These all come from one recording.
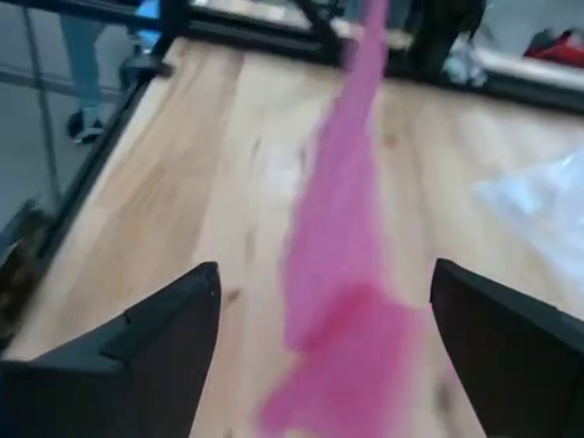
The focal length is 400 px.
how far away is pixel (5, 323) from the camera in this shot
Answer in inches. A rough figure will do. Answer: 9
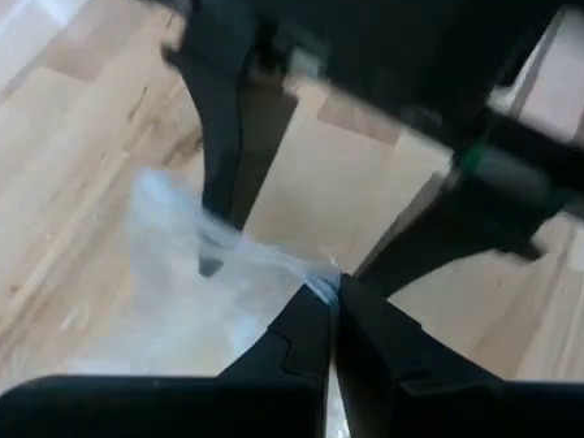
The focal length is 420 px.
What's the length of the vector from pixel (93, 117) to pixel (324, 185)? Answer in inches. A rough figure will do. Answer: 5
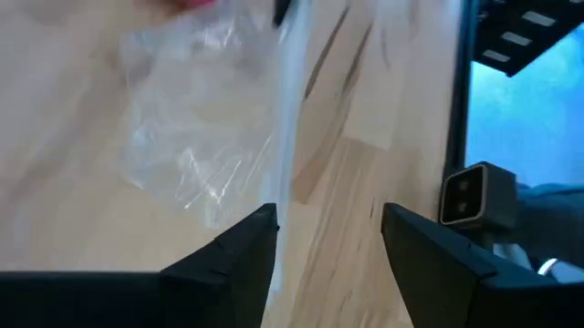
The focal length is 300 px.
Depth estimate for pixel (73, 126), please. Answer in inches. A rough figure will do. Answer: 9
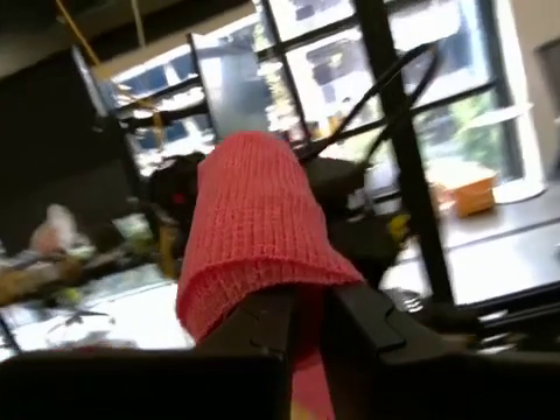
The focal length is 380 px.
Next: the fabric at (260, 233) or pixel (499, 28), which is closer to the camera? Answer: fabric at (260, 233)
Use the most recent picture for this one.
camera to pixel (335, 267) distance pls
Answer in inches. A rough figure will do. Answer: 4
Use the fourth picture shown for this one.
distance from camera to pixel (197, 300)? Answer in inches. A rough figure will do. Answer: 4
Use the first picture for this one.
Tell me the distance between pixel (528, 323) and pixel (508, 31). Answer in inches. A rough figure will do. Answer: 150
